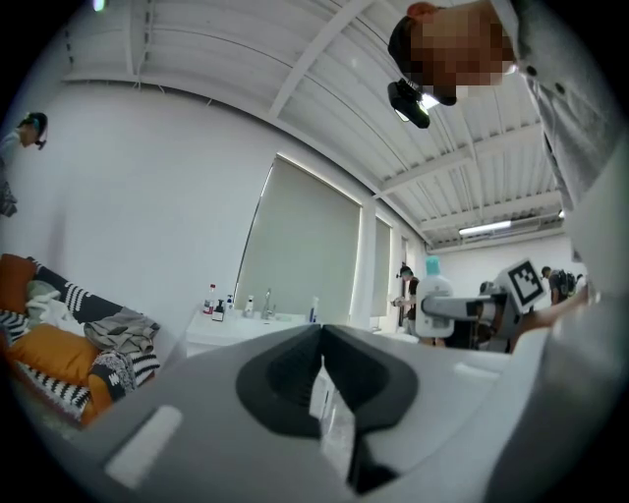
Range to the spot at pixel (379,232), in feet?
I'd say 8.7 ft.
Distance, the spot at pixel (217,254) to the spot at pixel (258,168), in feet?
Straight line: 2.9 ft.
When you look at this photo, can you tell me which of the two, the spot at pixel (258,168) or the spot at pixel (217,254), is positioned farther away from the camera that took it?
The spot at pixel (258,168).
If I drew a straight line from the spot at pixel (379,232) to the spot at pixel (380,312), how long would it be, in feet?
Best guess: 4.9 ft.
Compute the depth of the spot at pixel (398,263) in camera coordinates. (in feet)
Its depth is about 8.9 ft.
